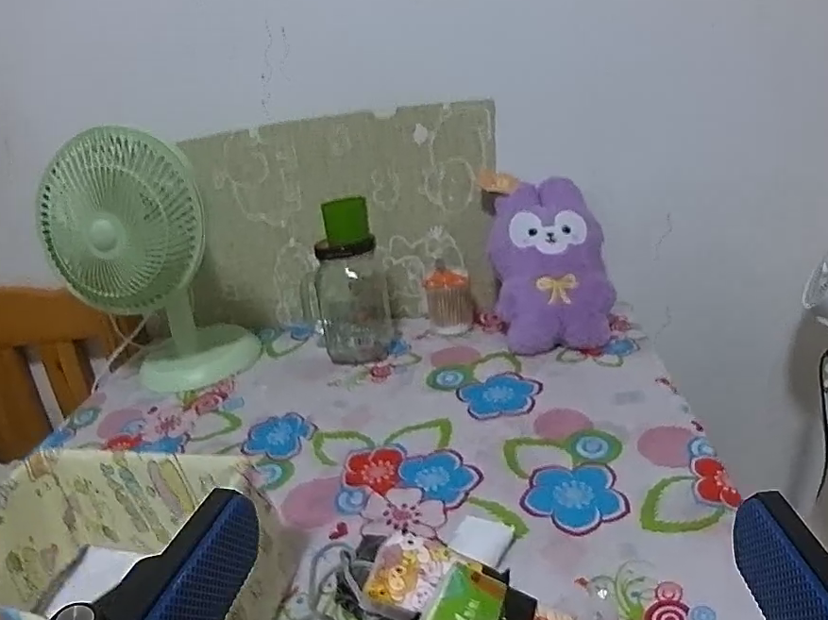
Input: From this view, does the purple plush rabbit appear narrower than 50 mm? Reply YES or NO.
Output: NO
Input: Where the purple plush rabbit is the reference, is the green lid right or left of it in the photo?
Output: left
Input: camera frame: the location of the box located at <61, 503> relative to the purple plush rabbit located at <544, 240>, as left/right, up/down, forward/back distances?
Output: 379 mm to the left, 232 mm down, 328 mm back
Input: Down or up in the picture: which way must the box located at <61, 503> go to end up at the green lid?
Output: up
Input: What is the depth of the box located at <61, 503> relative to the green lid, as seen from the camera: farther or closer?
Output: closer
